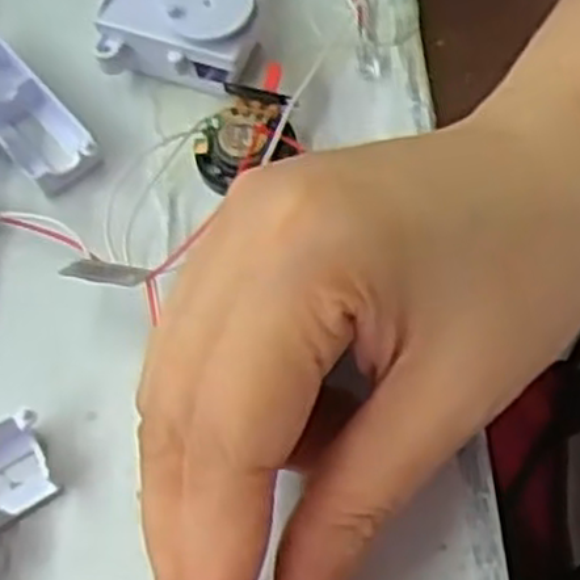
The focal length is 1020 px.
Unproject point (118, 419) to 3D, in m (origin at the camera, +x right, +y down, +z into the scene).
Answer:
(-0.039, 0.030, 0.238)

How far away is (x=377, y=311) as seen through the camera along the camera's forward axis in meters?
0.179

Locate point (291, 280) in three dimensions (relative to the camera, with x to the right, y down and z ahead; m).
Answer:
(0.000, -0.002, 0.173)

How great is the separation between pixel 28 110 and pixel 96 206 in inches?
1.39

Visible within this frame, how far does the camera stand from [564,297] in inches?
7.81

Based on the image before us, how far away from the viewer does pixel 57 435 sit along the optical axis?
0.237 meters

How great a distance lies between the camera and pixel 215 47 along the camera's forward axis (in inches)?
9.96

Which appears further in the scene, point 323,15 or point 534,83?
point 323,15

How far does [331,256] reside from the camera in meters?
0.174

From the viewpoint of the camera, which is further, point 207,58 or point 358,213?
point 207,58

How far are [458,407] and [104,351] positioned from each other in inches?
3.64

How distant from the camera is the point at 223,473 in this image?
6.89 inches

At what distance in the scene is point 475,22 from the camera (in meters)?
1.151

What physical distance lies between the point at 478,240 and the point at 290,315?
0.039m

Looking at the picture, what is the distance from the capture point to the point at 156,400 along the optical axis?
7.57 inches

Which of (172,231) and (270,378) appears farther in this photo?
(172,231)

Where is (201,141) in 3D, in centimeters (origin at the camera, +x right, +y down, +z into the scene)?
(-2.2, -3.8, 26.1)

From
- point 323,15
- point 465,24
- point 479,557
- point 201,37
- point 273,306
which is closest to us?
point 273,306

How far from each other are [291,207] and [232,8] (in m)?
0.096

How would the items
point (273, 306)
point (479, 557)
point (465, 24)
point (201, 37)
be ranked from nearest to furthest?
point (273, 306)
point (479, 557)
point (201, 37)
point (465, 24)

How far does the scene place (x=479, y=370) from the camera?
0.625 feet

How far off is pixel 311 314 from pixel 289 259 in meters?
0.010

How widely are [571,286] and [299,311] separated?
0.060 meters
